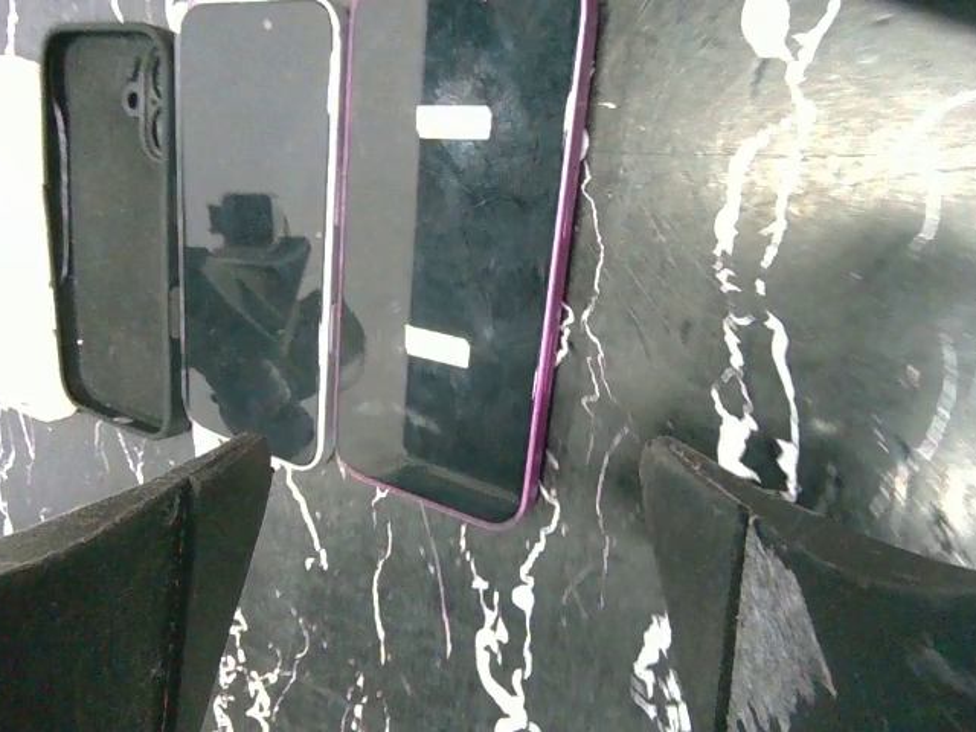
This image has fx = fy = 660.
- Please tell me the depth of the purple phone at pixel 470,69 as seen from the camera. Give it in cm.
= 17.6
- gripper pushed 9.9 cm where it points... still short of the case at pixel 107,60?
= Yes.
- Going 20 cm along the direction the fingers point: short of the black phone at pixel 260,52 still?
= No.
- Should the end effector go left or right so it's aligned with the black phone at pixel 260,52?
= left
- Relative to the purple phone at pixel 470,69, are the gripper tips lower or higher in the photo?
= Lower.
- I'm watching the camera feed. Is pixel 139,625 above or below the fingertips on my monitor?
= Below.
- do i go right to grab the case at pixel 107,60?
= No.
